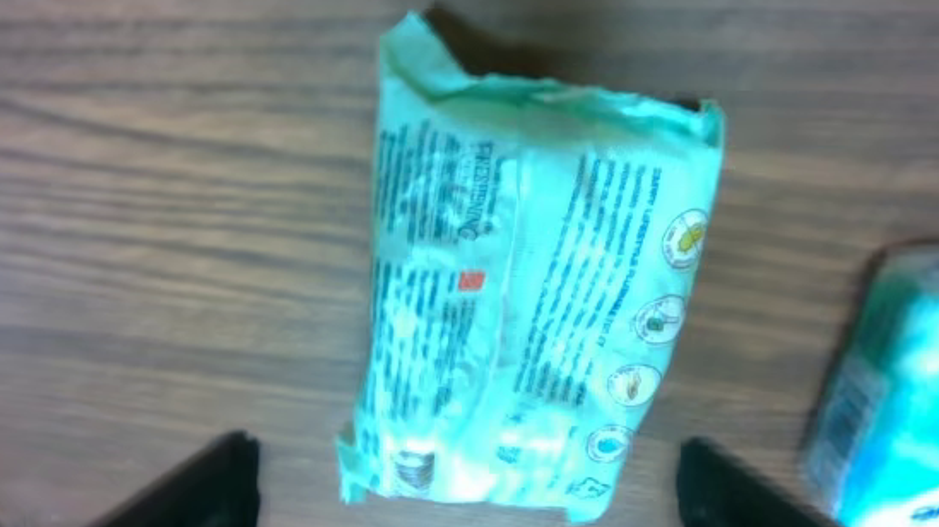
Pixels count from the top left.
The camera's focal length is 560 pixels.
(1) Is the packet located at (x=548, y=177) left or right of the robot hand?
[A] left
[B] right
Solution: [B]
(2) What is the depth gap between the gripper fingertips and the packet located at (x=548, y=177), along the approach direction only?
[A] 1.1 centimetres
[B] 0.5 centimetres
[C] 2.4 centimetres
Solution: [C]
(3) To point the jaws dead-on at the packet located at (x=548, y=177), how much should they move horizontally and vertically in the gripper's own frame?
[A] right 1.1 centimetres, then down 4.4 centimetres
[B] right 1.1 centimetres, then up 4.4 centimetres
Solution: [B]
